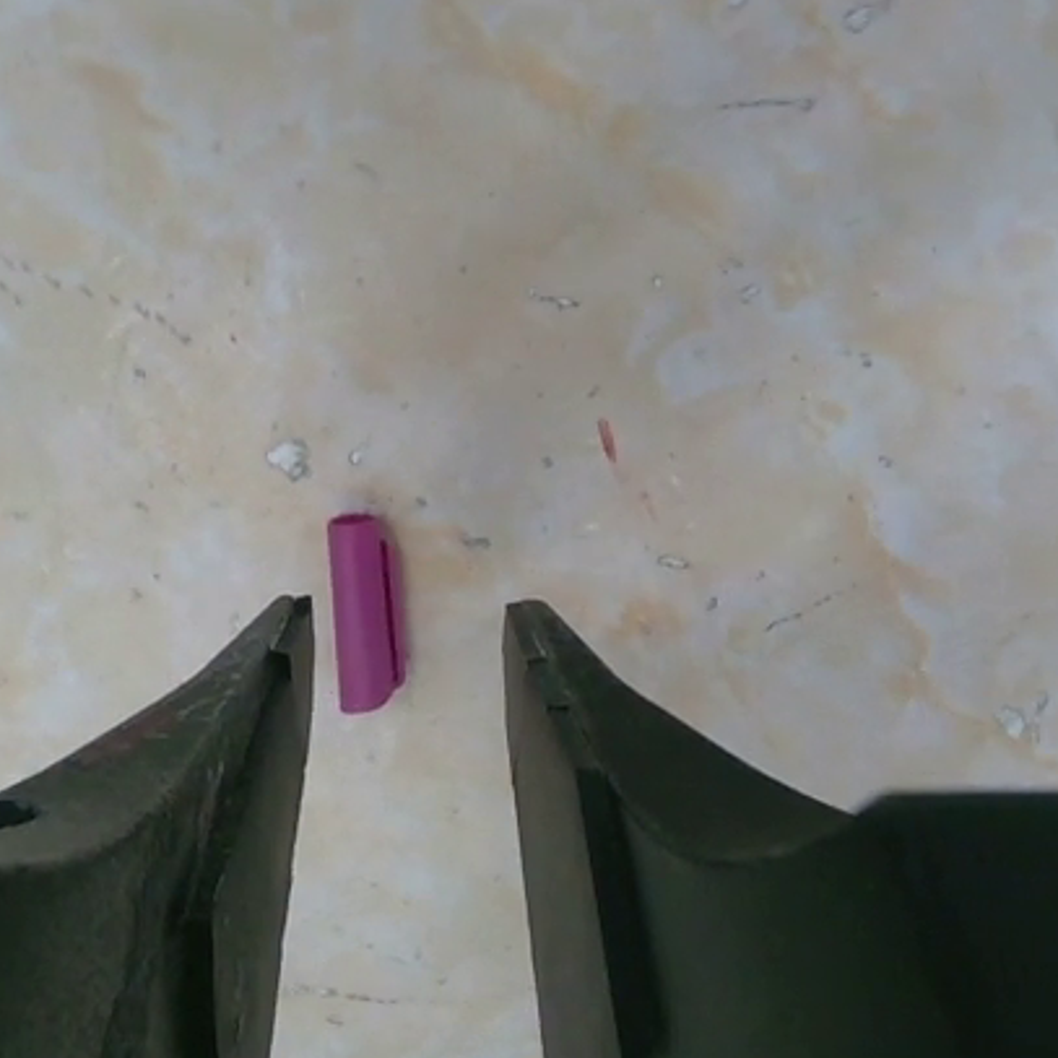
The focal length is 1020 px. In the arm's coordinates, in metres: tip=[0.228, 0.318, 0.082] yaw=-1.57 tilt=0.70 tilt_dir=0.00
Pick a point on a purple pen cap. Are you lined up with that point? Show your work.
Purple pen cap: pixel (370, 643)
Where the gripper would land, going straight down: (416, 509)
Gap right in the picture ≈ -0.009 m
Gap up in the picture ≈ -0.027 m
Picture right, in the arm's axes = (cos(yaw), sin(yaw)) = (cos(-1.57), sin(-1.57)) = (0.001, -1.000)
Picture up, in the arm's axes = (-sin(yaw), cos(yaw)) = (1.000, 0.001)
Move = gap right × picture right + gap up × picture up = -0.009 × (0.001, -1.000) + (-0.027) × (1.000, 0.001) = (-0.027, 0.009) m
New position = tip + move = (0.228, 0.318) + (-0.027, 0.009) = (0.201, 0.327) m
Distance to move = √((-0.027)² + 0.009²) = 0.028 m
Lined up (within 0.02 m)? 0.028 ≥ 0.02, so no
